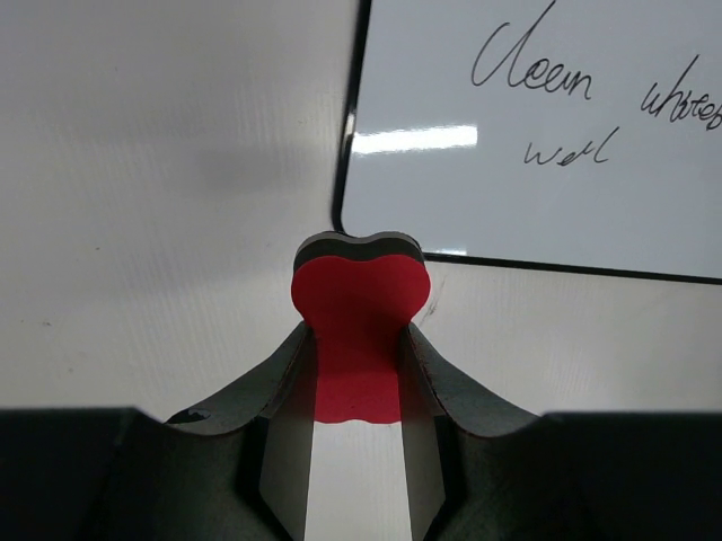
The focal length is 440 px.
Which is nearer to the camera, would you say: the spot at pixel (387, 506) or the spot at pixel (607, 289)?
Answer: the spot at pixel (607, 289)
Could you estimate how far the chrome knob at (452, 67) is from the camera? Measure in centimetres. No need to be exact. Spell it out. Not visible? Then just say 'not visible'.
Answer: not visible
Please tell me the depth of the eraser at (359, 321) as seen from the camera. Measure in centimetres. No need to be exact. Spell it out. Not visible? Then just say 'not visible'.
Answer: thirteen centimetres
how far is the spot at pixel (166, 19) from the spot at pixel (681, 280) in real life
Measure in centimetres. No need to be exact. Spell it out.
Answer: thirty-seven centimetres
